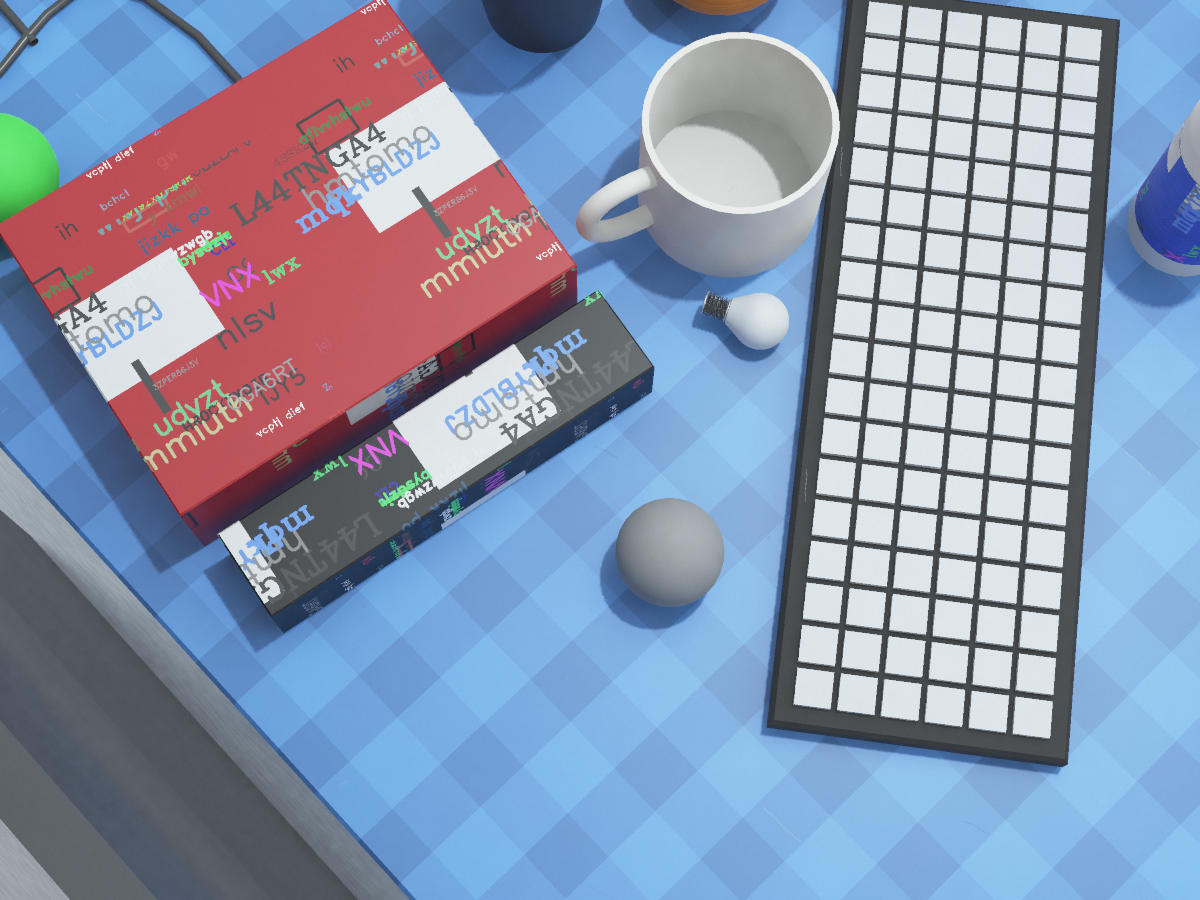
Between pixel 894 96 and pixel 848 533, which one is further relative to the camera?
pixel 894 96

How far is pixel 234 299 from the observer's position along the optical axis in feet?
2.88

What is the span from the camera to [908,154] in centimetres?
94.3

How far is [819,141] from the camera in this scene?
3.021 feet

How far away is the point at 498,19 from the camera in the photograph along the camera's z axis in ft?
3.12

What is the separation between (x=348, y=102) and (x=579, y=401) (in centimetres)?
17.0

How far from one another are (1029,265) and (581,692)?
0.28m

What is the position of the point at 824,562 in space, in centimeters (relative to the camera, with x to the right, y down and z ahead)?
(9.9, 5.0, 89.0)

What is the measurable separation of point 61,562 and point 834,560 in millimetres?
1057

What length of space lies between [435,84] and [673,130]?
122 millimetres

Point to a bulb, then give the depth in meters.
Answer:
[751,318], 0.912 meters

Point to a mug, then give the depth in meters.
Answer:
(727,152), 0.956 meters

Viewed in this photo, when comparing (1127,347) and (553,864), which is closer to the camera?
(553,864)

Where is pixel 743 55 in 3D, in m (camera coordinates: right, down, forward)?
(0.064, -0.177, 0.906)

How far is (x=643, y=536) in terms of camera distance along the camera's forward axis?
864mm

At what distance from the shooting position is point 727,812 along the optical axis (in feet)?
2.88

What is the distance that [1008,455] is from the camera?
2.965 feet

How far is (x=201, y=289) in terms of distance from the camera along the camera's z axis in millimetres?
878

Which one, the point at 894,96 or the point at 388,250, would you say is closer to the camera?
the point at 388,250
